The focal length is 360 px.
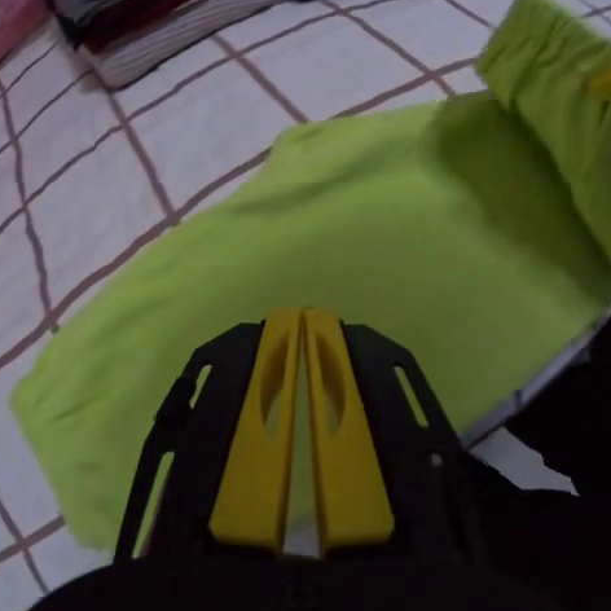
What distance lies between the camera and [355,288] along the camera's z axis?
32.4 centimetres

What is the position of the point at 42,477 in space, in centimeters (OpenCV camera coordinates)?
(-29.9, 19.4, 31.6)

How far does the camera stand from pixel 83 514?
271 mm

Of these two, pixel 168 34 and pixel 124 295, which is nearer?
pixel 124 295

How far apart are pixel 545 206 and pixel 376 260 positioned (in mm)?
206

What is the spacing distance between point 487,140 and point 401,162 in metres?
0.113

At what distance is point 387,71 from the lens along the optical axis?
428 millimetres

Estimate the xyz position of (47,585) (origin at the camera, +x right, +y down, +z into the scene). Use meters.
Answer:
(-0.307, 0.335, 0.282)

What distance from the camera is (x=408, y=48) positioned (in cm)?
44.0

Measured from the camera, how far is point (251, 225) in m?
0.344

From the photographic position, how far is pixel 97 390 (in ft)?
0.981

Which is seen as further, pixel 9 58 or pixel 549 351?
pixel 9 58

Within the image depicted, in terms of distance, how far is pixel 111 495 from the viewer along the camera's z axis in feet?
0.883

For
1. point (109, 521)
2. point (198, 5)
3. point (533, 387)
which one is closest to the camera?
point (109, 521)

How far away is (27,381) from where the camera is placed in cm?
29.5

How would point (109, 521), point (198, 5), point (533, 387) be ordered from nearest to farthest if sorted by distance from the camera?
point (109, 521)
point (533, 387)
point (198, 5)

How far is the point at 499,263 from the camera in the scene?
1.074ft

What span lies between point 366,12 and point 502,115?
0.303m

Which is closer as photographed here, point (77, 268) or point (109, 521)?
point (109, 521)

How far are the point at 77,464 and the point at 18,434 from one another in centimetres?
13.5

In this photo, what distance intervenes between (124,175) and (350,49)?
0.358 metres

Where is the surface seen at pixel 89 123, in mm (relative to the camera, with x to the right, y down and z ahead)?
(-325, -282, 455)

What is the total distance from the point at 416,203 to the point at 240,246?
177mm
